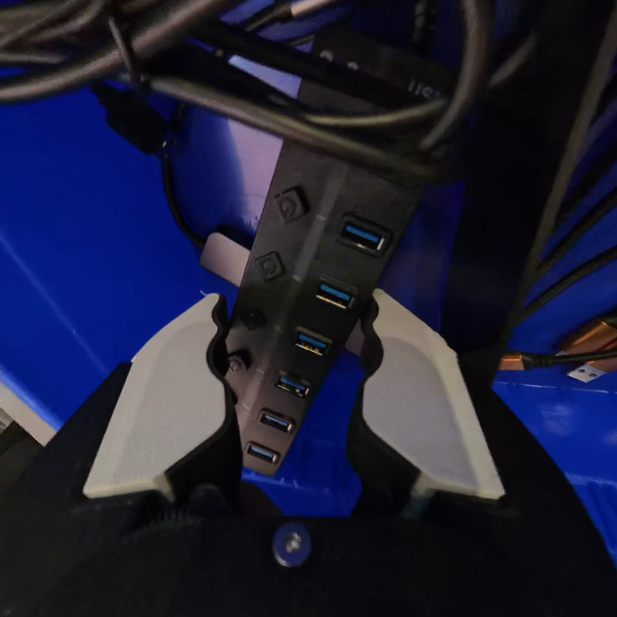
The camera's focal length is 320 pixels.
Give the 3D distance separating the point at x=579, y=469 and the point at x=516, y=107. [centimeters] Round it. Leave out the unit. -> 17
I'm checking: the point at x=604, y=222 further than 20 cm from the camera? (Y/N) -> N
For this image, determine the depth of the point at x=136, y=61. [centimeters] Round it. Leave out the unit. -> 6
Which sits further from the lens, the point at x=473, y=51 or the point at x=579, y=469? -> point at x=579, y=469
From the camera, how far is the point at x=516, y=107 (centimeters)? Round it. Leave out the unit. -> 7
